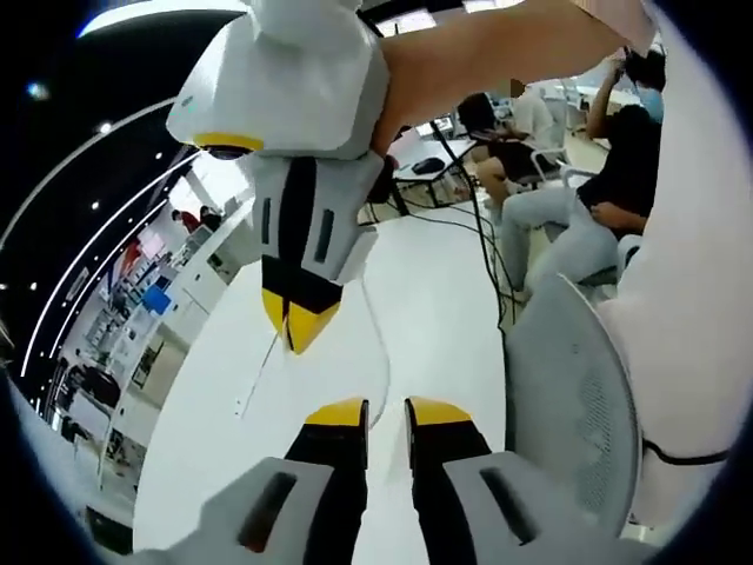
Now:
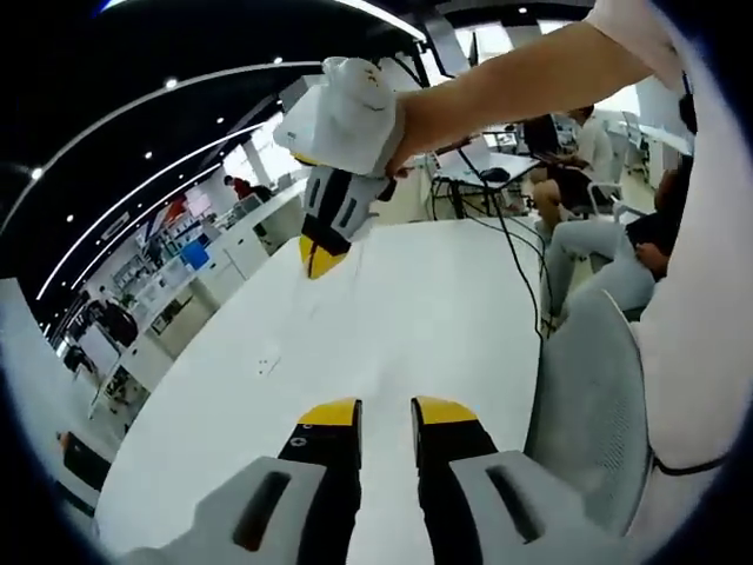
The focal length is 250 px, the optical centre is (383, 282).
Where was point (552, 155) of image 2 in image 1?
[490, 132]
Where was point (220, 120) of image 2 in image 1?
[159, 155]
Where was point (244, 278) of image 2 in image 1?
[207, 313]
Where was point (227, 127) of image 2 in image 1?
[167, 161]
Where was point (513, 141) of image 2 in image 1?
[449, 125]
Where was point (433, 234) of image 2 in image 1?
[377, 238]
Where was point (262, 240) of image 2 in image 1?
[220, 270]
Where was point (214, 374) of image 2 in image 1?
[197, 422]
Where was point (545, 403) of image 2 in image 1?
[518, 396]
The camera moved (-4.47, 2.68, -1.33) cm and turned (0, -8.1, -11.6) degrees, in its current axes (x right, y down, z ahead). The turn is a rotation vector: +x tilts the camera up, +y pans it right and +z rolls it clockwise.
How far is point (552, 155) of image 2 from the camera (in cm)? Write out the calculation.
In image 1: (490, 132)
Lens distortion: too large to triangulate
Depth ~ 148.2 cm
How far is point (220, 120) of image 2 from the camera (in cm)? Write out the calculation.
In image 1: (159, 155)
Lens distortion: too large to triangulate
Depth ~ 331.1 cm
